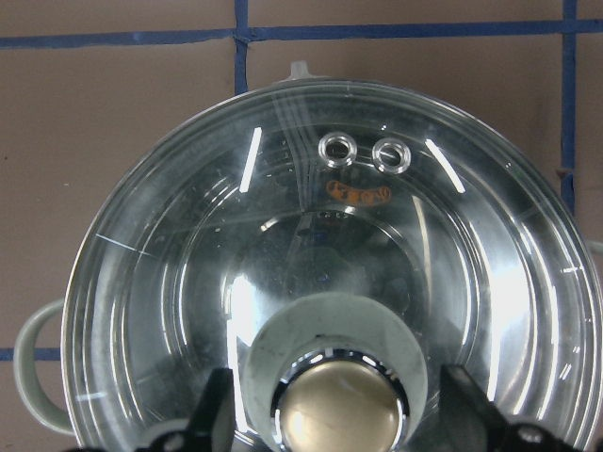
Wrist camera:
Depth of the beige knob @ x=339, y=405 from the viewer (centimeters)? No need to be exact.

It's 13 cm away.

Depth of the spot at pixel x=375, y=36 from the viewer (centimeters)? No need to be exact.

It's 32 cm away.

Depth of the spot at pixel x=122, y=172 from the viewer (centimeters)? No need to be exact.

It's 33 cm away.

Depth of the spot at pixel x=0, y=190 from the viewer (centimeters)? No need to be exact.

It's 33 cm away.

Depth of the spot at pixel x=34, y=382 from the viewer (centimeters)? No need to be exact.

It's 21 cm away.

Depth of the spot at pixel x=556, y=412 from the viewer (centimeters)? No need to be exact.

It's 20 cm away.

